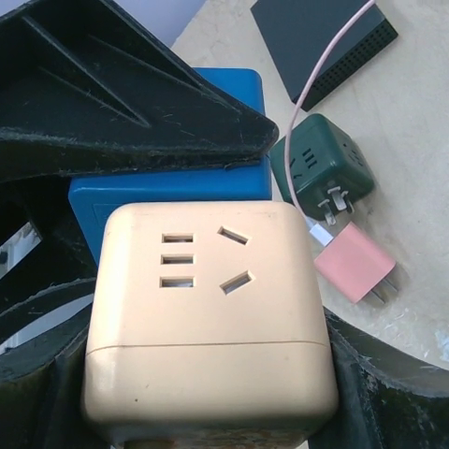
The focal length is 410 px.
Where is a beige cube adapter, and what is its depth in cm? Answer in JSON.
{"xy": [210, 376], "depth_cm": 8.5}
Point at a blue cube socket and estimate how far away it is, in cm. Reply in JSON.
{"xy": [99, 194], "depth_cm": 11.4}
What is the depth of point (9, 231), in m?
0.171
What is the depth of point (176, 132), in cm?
11.4
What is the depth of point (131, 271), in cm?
9.9
